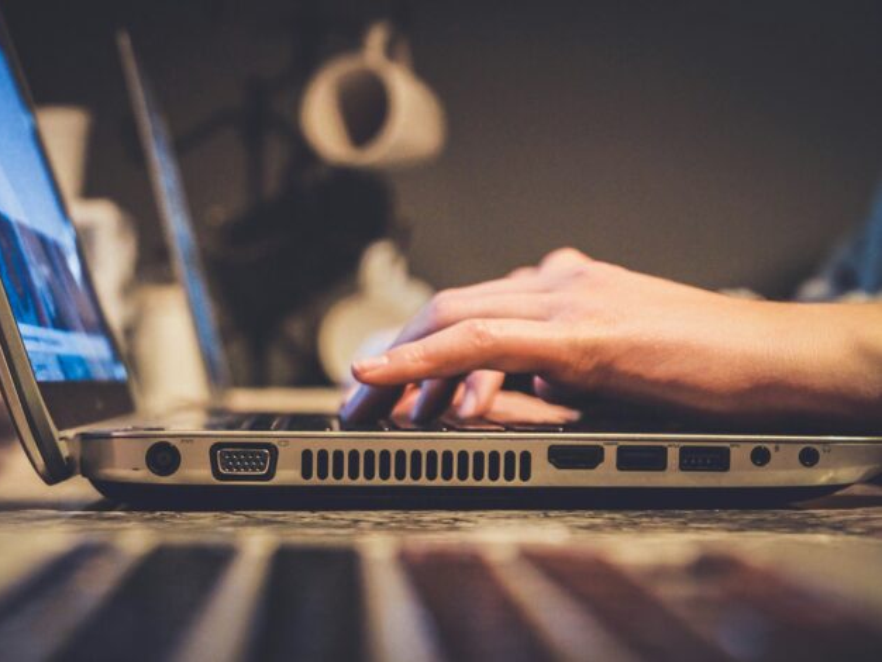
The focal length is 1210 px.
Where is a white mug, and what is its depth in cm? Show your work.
Location: (372, 107)
Endpoints: (310, 82), (444, 137)
Span in pixels = √((444 − 310)² + (137 − 82)²) = 145 px
Real span ≈ 10.9 cm
Distance = focal length × real span / span in pixels = 1210 × 10.9 / 145 = 91.0 cm
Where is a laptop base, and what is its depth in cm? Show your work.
Location: (441, 497)
Endpoints: (92, 481), (847, 486)
Span in pixels = √((847 − 92)² + (486 − 481)²) = 755 px
Real span ≈ 18.7 cm
Distance = focal length × real span / span in pixels = 1210 × 18.7 / 755 = 30.0 cm
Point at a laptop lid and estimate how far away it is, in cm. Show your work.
Location: (175, 216)
Endpoints: (124, 30), (220, 396)
Span in pixels = √((220 − 124)² + (396 − 30)²) = 378 px
Real span ≈ 22.5 cm
Distance = focal length × real span / span in pixels = 1210 × 22.5 / 378 = 72.0 cm
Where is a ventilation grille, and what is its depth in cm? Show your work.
Location: (417, 465)
Endpoints: (302, 465), (530, 465)
Span in pixels = 530 − 302 = 228 px
Real span ≈ 5.5 cm
Distance = focal length × real span / span in pixels = 1210 × 5.5 / 228 = 29.2 cm
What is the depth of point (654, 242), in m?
1.04
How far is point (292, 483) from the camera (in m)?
0.29
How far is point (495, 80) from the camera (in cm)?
105.7
